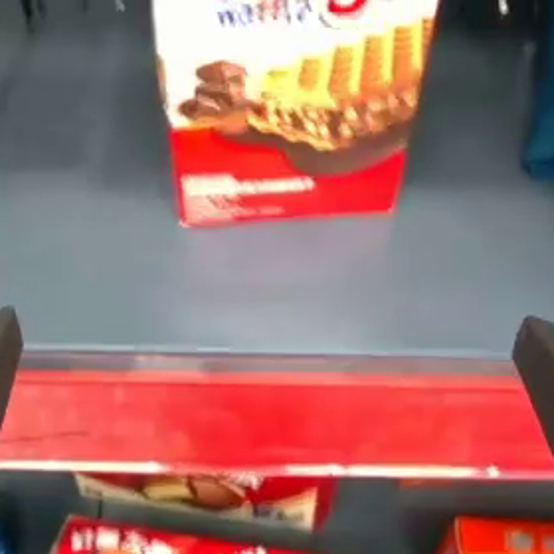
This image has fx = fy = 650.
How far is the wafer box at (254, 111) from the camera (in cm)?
26.2
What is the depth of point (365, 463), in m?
0.25
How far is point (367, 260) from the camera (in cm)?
27.7
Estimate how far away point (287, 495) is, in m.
0.60
